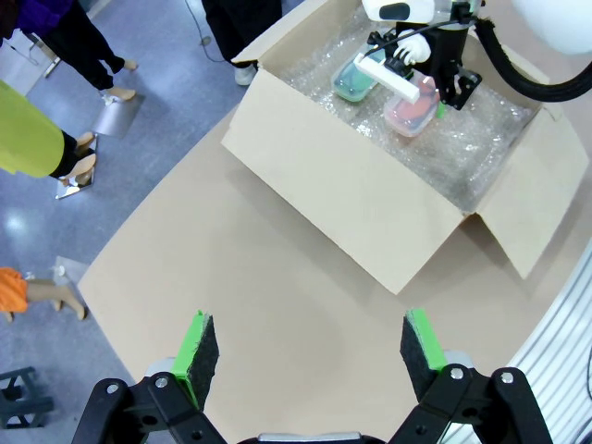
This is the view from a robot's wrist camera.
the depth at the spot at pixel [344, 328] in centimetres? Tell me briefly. Looks like 43.7 centimetres.
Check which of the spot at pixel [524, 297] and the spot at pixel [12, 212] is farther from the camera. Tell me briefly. I think the spot at pixel [12, 212].
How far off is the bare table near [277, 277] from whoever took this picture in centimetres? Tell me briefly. Depth: 47.0 centimetres.
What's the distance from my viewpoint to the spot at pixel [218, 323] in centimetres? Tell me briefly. The depth is 46.9 centimetres.
